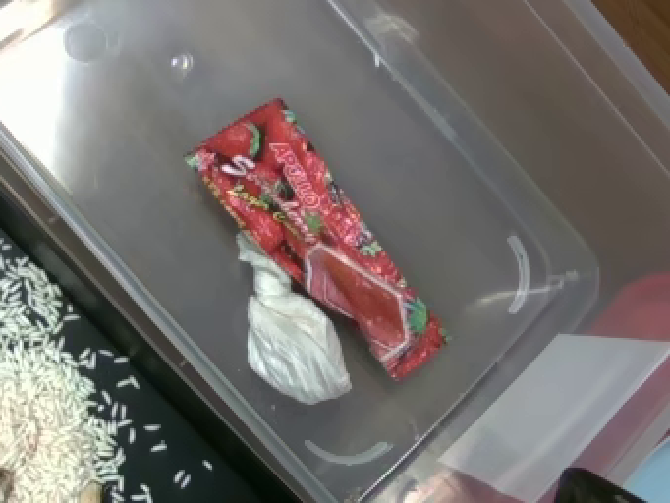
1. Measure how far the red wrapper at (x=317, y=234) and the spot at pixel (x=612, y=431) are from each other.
around 0.134 m
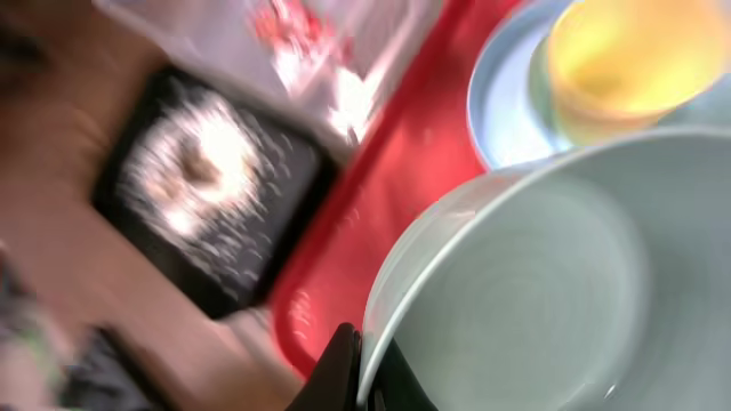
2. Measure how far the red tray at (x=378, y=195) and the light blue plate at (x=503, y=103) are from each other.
around 0.124 m
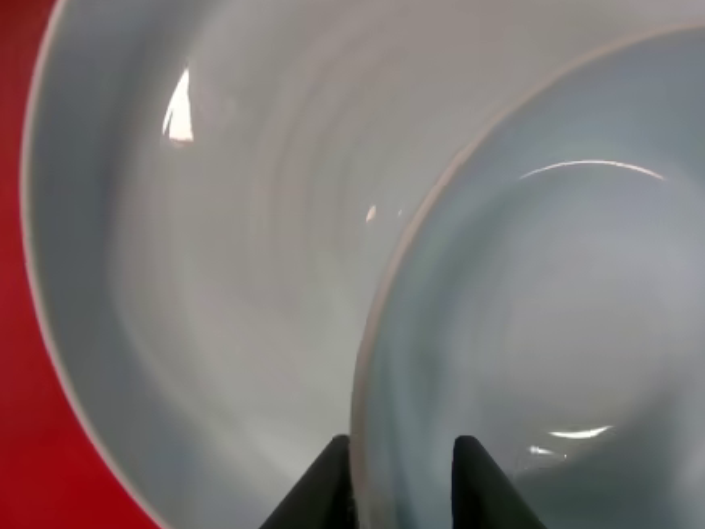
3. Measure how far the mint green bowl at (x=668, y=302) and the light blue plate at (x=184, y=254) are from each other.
around 0.120 m
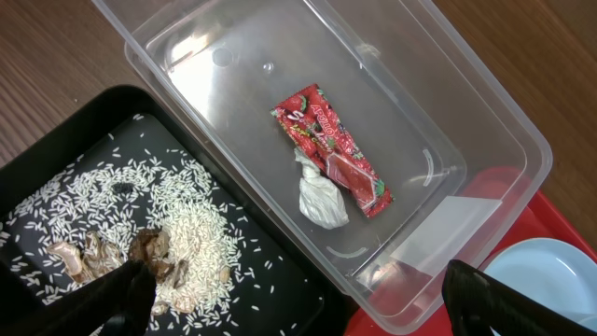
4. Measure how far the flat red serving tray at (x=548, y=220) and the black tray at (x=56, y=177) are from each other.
around 0.485 m
